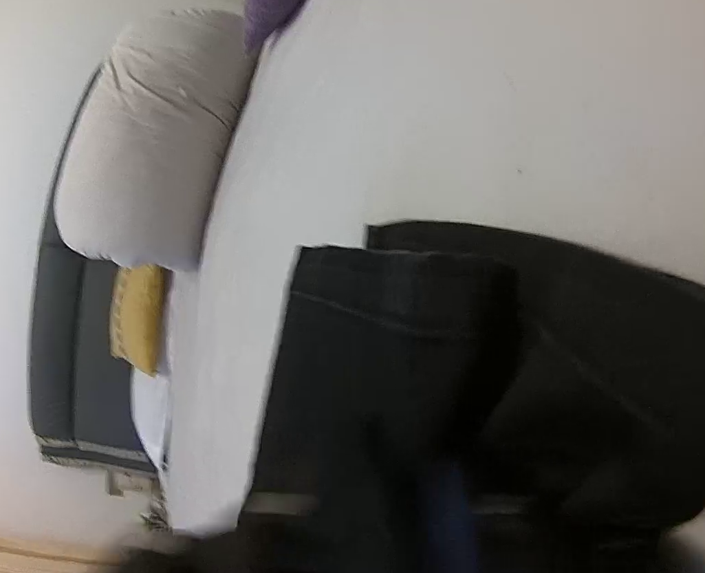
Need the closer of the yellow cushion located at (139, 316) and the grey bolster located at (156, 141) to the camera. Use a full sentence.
Comparing how far the yellow cushion located at (139, 316) and the grey bolster located at (156, 141) are from the camera, the nearer is the grey bolster.
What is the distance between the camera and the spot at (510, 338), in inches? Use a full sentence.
Measured from the camera, the spot at (510, 338) is 5.0 in away.
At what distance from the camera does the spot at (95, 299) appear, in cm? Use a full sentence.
The estimated depth of the spot at (95, 299) from the camera is 163.4 cm.
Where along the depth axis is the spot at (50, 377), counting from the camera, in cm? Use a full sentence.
Along the camera's viewing axis, the spot at (50, 377) is 155.0 cm out.
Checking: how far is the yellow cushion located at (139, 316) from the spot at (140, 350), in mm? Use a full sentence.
The 3D distance between the yellow cushion located at (139, 316) and the spot at (140, 350) comes to 110 mm.
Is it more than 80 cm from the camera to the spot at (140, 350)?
yes
